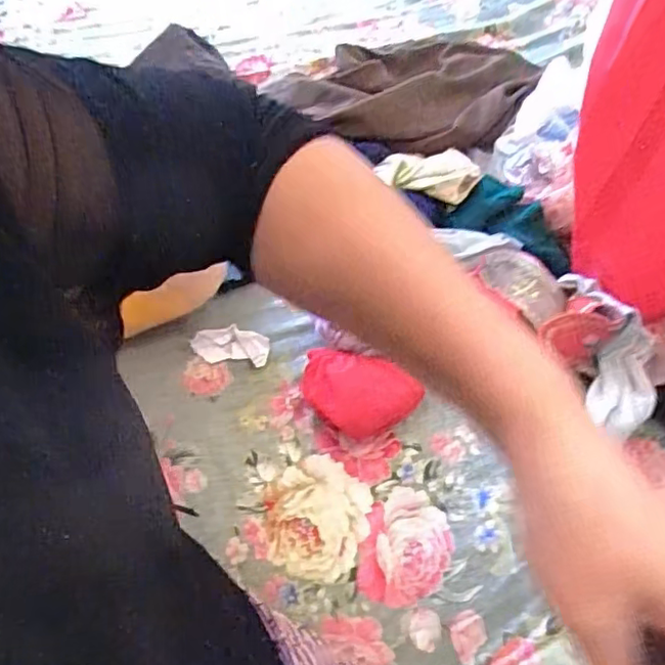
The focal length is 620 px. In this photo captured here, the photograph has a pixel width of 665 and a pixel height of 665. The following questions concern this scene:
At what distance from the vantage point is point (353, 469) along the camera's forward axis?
55.9 cm

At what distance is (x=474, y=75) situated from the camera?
790 mm

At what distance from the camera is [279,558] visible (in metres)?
0.531

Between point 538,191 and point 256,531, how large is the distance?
0.456 m

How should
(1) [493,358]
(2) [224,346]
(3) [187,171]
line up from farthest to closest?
(2) [224,346]
(3) [187,171]
(1) [493,358]

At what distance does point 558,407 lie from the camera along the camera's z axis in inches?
9.18

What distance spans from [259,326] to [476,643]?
0.355 m

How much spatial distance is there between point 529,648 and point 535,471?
333mm

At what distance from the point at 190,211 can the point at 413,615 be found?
35.9 cm

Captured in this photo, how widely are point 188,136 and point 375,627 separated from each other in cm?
40.2

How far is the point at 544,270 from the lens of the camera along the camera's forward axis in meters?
0.624

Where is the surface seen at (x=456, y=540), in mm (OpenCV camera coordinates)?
(103, 173, 520)

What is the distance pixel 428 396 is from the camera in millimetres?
590

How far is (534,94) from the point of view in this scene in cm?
70.6

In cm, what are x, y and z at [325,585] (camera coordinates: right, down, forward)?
(-0.6, 21.1, 52.0)

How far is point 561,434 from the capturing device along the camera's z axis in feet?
0.754

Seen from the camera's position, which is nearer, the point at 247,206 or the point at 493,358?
the point at 493,358

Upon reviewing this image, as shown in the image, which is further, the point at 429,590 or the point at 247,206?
the point at 429,590

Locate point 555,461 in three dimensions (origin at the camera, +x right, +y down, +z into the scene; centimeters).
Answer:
(8.1, 4.7, 22.8)

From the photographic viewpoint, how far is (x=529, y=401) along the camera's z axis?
0.778ft

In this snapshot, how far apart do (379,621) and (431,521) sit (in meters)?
0.090

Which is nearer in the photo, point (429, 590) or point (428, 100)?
point (429, 590)

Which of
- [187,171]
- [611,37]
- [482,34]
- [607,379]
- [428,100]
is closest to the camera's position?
[187,171]
